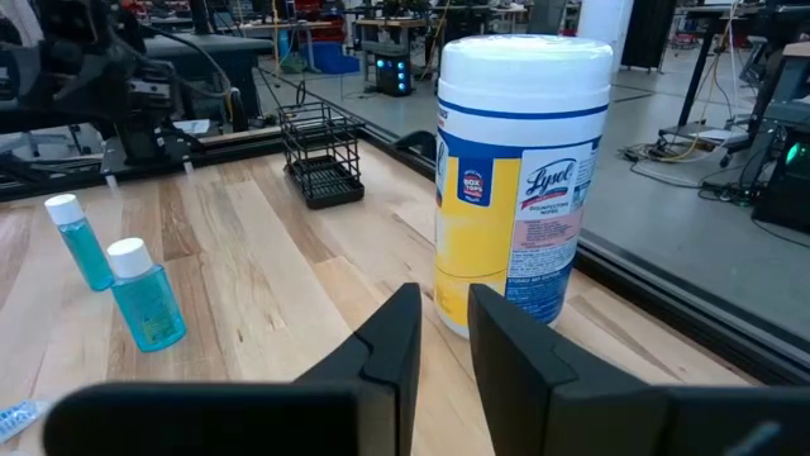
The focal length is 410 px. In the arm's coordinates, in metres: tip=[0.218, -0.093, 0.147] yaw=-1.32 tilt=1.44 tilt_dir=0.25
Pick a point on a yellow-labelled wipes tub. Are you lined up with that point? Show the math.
Yellow-labelled wipes tub: at (525, 190)
Spot straight below the gripper: below the image
Gap right in the image ≈ 0.061 m
Gap up in the image ≈ 0.143 m
Image right, in the arm's axes = (cos(yaw), sin(yaw)) = (cos(-1.32), sin(-1.32)) = (0.248, -0.969)
Image up, in the arm's axes = (-sin(yaw), cos(yaw)) = (0.969, 0.248)
Move = gap right × image right + gap up × image up = 0.061 × (0.248, -0.969) + 0.143 × (0.969, 0.248) = (0.154, -0.024) m
New position = tip + move = (0.218, -0.093) + (0.154, -0.024) = (0.372, -0.117) m
Length of the move = √(0.154² + (-0.024)²) = 0.156 m
Lined up (within 0.02 m)? 0.156 ≥ 0.02, so no
